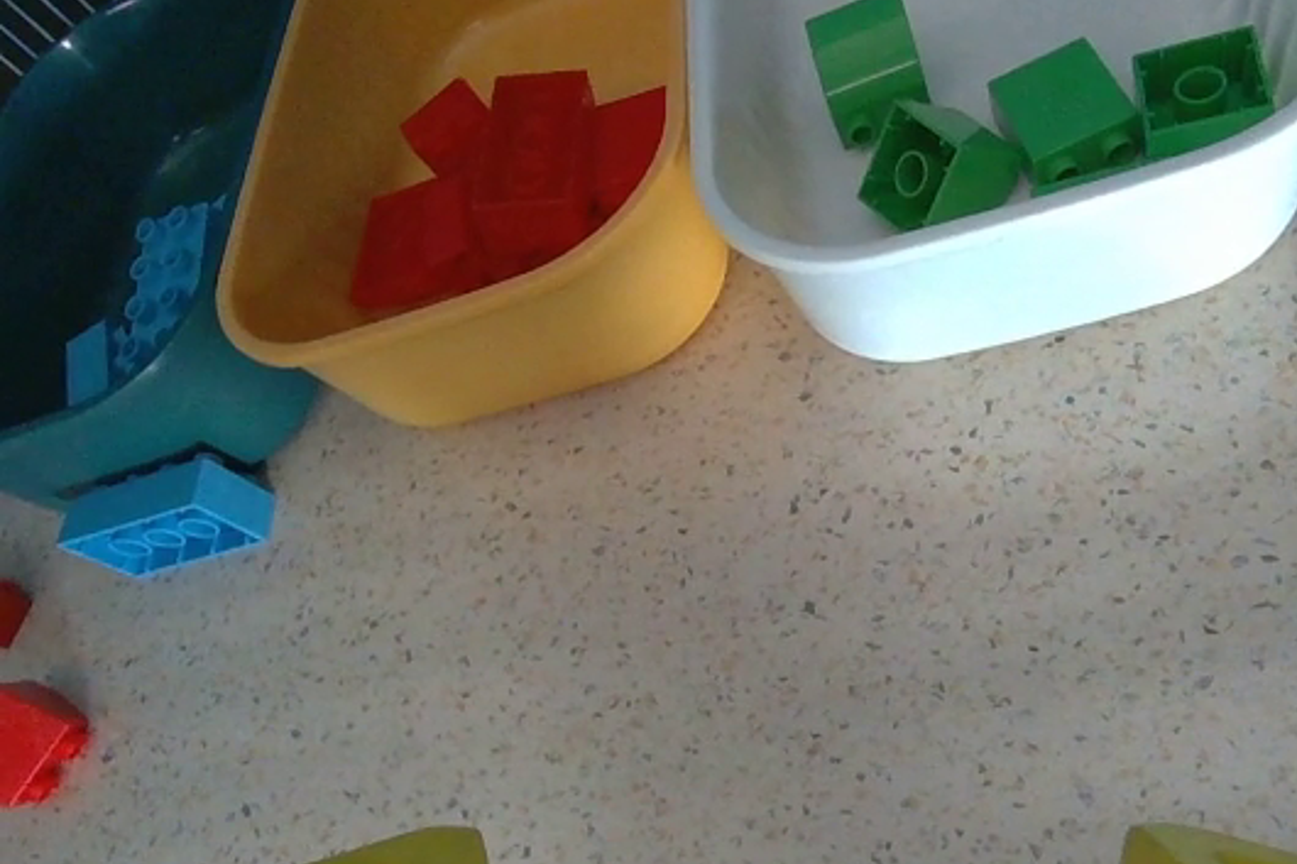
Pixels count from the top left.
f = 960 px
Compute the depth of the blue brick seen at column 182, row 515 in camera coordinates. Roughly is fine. around 13 inches
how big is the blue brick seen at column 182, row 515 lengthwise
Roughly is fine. around 3 inches
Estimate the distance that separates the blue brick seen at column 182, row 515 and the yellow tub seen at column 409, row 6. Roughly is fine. around 9 inches
